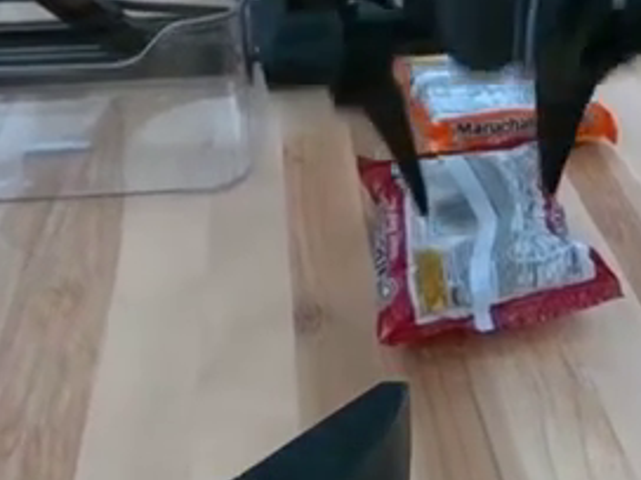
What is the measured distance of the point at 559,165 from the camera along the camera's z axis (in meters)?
0.357

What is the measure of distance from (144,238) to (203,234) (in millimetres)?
31

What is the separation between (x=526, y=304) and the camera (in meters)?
0.342

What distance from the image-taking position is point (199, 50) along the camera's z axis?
448 millimetres

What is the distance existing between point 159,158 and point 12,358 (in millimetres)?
168

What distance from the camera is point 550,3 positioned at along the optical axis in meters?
0.251

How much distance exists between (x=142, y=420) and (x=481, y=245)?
16.8 cm

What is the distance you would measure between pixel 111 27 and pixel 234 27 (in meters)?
0.188

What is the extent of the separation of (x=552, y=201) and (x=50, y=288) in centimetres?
26.0

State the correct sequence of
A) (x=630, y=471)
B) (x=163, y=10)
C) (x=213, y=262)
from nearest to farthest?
(x=630, y=471)
(x=213, y=262)
(x=163, y=10)

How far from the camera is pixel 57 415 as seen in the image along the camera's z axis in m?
0.354

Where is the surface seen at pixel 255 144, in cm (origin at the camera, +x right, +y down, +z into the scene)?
(-3.9, -6.2, 53.2)

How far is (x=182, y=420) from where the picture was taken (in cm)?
34.3

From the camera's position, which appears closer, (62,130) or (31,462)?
(31,462)

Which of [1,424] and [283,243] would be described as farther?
[283,243]

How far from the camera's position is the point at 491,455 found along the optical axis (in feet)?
1.007

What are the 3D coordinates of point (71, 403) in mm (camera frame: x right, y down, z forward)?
(-105, 72, 358)

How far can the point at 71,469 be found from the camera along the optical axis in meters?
0.328

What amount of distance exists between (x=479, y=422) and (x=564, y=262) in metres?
0.088

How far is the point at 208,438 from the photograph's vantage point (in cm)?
33.3

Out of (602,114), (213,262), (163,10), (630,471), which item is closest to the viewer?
(630,471)

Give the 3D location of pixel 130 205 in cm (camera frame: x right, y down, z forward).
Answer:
(-10.7, -1.9, 48.7)
